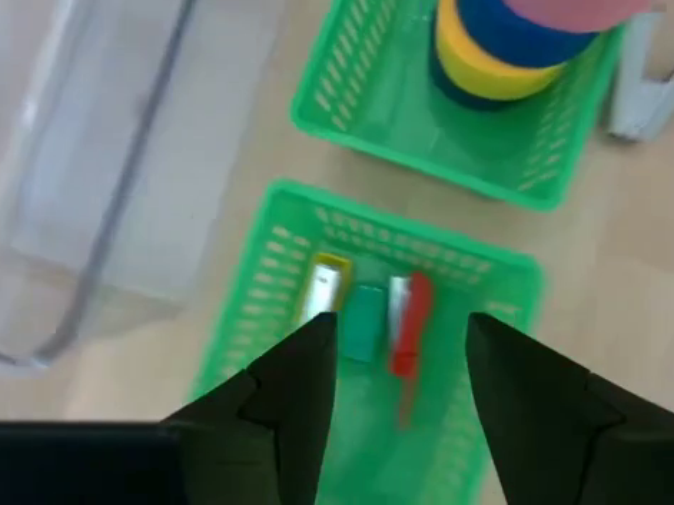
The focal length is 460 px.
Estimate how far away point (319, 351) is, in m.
0.08
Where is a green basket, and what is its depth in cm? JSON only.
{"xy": [418, 464], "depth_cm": 22.3}
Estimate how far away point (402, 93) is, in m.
0.24
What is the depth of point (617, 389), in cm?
6.8
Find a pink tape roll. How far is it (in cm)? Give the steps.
Position in the image: (568, 10)
Opposite edges: (514, 11), (646, 11)
Size in the image = 646 - 514 = 132 px
Actual size ≈ 4.3 cm
Distance from the camera = focal length * actual size / size in the image = 460 * 4.3 / 132 = 15.0 cm
